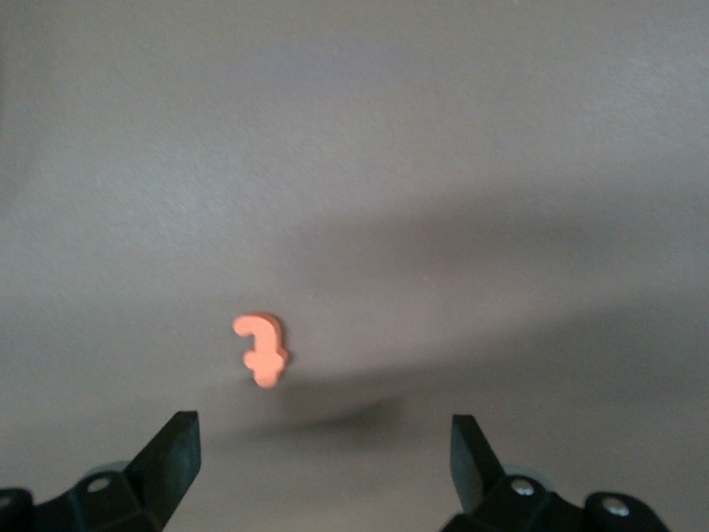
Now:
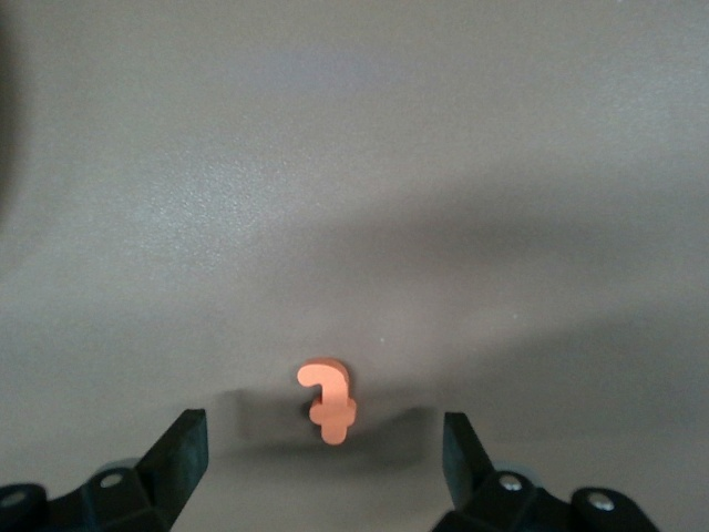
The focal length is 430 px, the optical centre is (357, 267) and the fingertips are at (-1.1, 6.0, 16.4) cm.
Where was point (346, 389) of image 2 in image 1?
[275, 339]
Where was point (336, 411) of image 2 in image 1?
[266, 358]
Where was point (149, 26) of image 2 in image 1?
[121, 24]
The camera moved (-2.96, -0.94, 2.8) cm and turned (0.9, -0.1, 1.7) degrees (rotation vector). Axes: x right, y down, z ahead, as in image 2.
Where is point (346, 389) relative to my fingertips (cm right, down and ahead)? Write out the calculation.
In image 1: (275, 339)
Lens distortion: small
With the camera's turn undone = (275, 339) rotated by (-0.9, 0.1, -1.7) degrees = (278, 348)
Disparity in x = 278 - 346 = -68 px
Pixels from centre = 278 - 357 = -79 px
Depth = (focal length · move right - pixels from centre · move ahead) / disparity = (430 · (-2.96) - (-79) · 2.8) / (-68) = (-1272.8 - (-221.2)) / (-68) = -1051.6 / (-68) = 15.5 cm
Right of the camera = (x - centre x) · depth / focal length = (346 - 357) · 15.5 / 430 = -0.4 cm
Down from the camera = (y - centre y) · depth / focal length = (389 - 267) · 15.5 / 430 = 4.4 cm
From the fingertips = (right, down, depth) - fingertips = (-0.4, 4.4, 15.5) - (-1.1, 6.0, 16.4) = (0.7, -1.6, -0.9) cm
Would closing now pinch that exact spot? maybe
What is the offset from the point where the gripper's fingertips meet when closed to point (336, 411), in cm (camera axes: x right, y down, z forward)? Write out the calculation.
In image 1: (266, 358)
Lens distortion: small
With the camera's turn undone = (266, 358) rotated by (-0.9, 0.1, -1.7) degrees = (269, 368)
Disparity in x = 269 - 336 = -67 px
Pixels from centre = 269 - 357 = -88 px
Depth = (focal length · move right - pixels from centre · move ahead) / disparity = (430 · (-2.96) - (-88) · 2.8) / (-67) = (-1272.8 - (-246.4)) / (-67) = -1026.4 / (-67) = 15.3 cm
Right of the camera = (x - centre x) · depth / focal length = (336 - 357) · 15.3 / 430 = -0.7 cm
Down from the camera = (y - centre y) · depth / focal length = (411 - 267) · 15.3 / 430 = 5.1 cm
From the fingertips = (right, down, depth) - fingertips = (-0.7, 5.1, 15.3) - (-1.1, 6.0, 16.4) = (0.4, -0.9, -1.1) cm
Would closing now pinch that exact spot? yes
